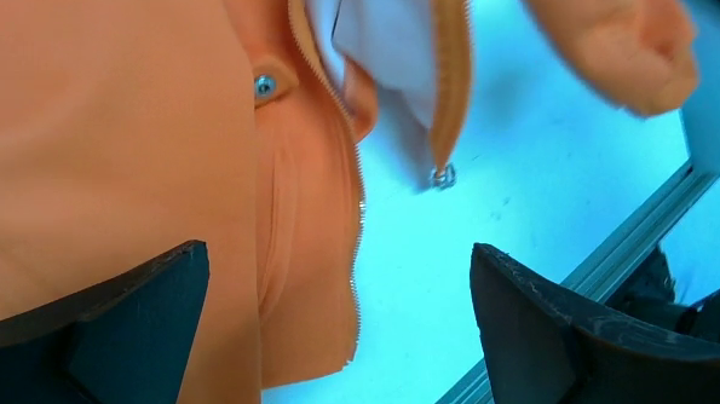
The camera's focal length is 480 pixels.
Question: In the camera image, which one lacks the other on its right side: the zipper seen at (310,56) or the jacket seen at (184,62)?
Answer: The zipper.

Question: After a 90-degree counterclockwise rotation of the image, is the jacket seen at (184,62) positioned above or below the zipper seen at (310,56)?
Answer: Below.

